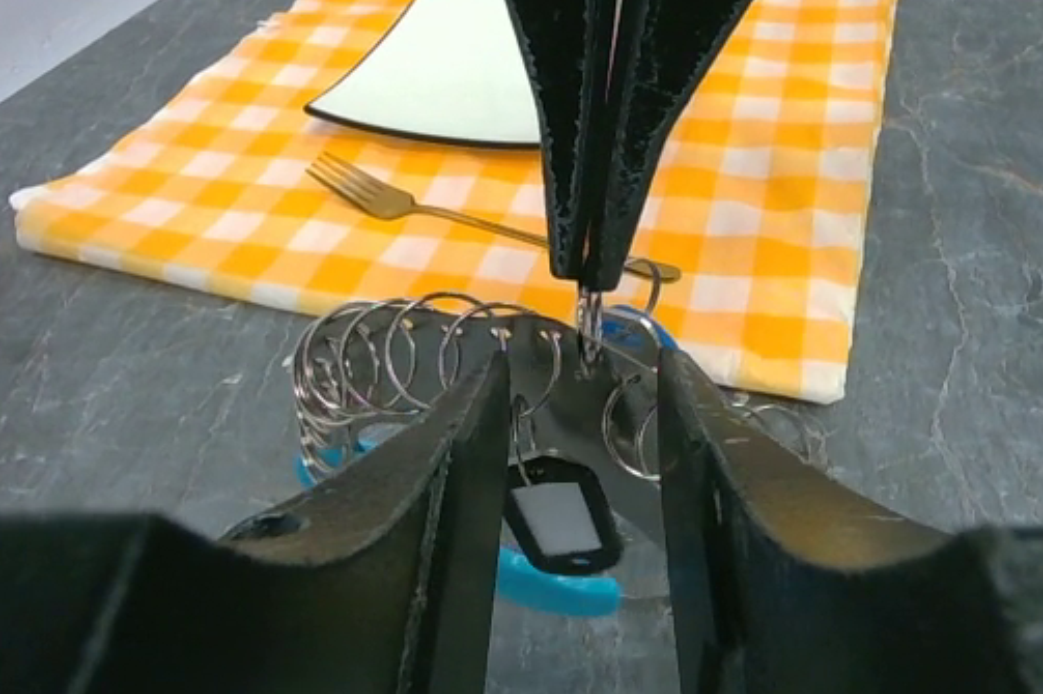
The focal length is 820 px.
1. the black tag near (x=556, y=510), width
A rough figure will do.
Approximately 0.02 m.
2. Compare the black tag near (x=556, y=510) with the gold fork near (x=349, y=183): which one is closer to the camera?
The black tag, I think.
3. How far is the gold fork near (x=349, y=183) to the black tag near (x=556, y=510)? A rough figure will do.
0.32 m
